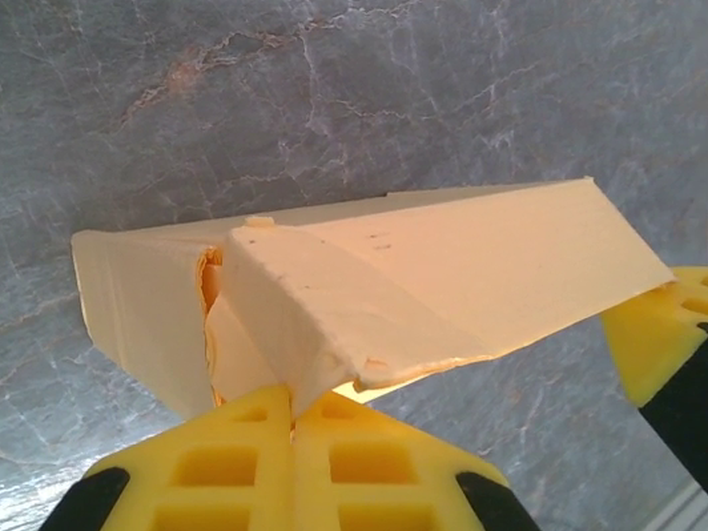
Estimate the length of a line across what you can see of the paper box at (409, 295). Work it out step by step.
True size ≈ 18.9 cm
Opposite edges: (91, 335), (662, 264)
Apparent size = √((662 − 91)² + (335 − 264)²) = 575 px
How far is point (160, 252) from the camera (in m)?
0.127
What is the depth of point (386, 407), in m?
0.269
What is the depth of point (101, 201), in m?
0.185
